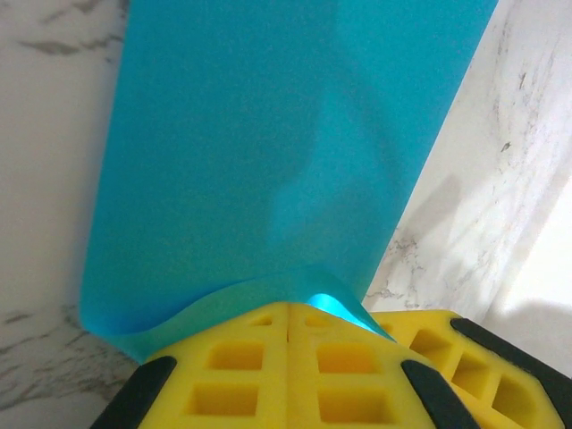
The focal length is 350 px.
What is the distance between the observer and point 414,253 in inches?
6.17

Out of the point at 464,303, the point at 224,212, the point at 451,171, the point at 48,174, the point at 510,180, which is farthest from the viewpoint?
the point at 464,303

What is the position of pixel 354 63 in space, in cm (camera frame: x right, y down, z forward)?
(1.5, -3.2, 7.4)

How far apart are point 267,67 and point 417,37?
1.99 inches

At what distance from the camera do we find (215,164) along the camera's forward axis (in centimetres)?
5.8

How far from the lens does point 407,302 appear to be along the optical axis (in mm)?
181

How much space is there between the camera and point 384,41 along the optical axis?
0.08 meters

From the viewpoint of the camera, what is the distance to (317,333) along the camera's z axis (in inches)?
2.86

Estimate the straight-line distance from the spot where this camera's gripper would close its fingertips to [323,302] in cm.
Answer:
1.2

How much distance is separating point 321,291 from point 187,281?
0.152 ft

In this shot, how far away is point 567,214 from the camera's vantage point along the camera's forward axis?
21.77 inches

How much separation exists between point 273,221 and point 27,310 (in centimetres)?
4.4

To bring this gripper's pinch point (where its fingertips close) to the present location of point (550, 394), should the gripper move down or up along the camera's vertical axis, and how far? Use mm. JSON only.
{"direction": "down", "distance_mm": 20}

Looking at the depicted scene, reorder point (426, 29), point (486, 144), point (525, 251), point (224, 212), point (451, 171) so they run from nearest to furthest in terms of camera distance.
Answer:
point (224, 212) < point (426, 29) < point (451, 171) < point (486, 144) < point (525, 251)

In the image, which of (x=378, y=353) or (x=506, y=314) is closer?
(x=378, y=353)

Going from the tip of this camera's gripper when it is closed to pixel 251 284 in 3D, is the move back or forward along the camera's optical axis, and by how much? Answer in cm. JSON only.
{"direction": "back", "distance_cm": 1.7}

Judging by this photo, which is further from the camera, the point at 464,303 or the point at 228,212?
the point at 464,303

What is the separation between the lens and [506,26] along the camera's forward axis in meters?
0.13

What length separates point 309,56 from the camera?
6.4 centimetres

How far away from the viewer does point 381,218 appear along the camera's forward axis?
114 millimetres

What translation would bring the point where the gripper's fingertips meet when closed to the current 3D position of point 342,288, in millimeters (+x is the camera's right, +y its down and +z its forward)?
(17, -6, 13)

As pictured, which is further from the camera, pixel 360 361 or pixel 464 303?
pixel 464 303

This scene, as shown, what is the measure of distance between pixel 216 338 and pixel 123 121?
4.5 cm

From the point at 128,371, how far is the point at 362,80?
0.247 ft

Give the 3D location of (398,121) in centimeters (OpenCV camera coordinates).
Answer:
(3.1, -2.5, 9.7)

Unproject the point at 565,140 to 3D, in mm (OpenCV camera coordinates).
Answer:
(343, -88, 423)

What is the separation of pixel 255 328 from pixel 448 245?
157 millimetres
